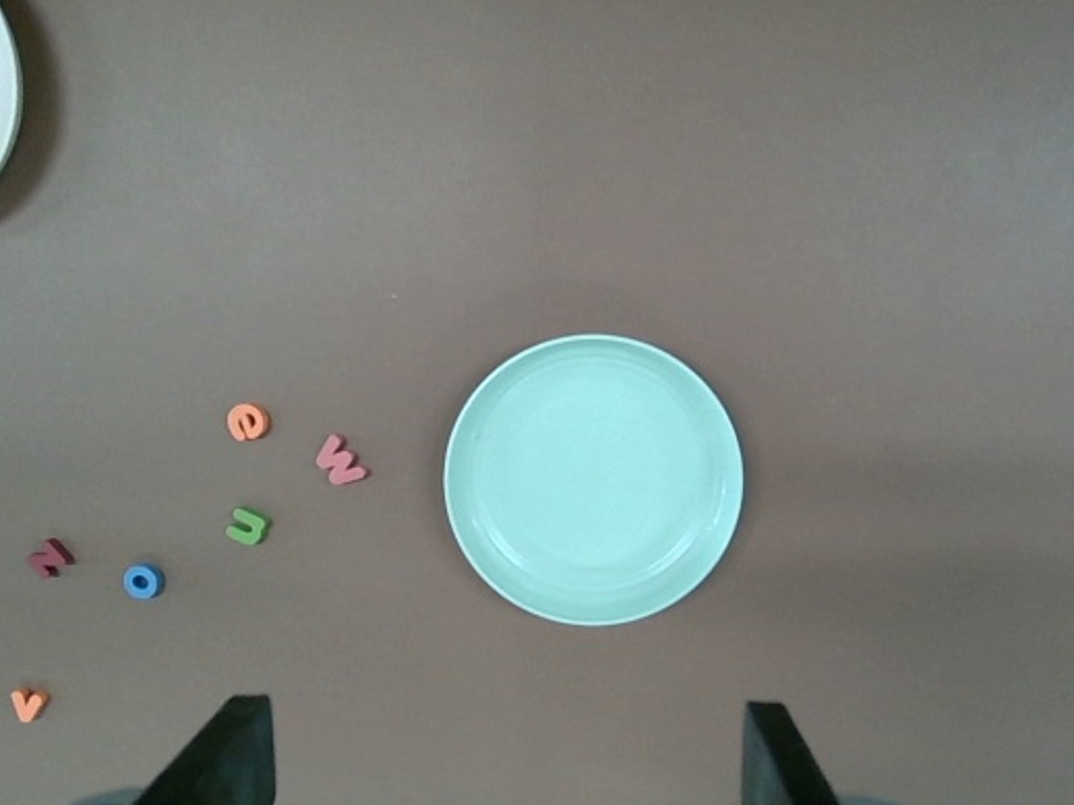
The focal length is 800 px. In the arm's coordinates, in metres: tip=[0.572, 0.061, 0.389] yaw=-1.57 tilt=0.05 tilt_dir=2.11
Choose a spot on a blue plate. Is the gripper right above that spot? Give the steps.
Blue plate: pixel (592, 470)
Where the gripper would land: (572, 433)
Gap right in the image ≈ 0.014 m
Gap up in the image ≈ -0.025 m
Image right, in the arm's axes = (cos(yaw), sin(yaw)) = (cos(-1.57), sin(-1.57)) = (0.001, -1.000)
Image up, in the arm's axes = (-sin(yaw), cos(yaw)) = (1.000, 0.001)
Move = gap right · image right + gap up · image up = 0.014 · (0.001, -1.000) + (-0.025) · (1.000, 0.001) = (-0.025, -0.014) m
Goal = tip + move = (0.572, 0.061) + (-0.025, -0.014) = (0.547, 0.047) m
Distance to move = √((-0.025)² + (-0.014)²) = 0.029 m
Lined up (within 0.02 m)? 0.029 ≥ 0.02, so no
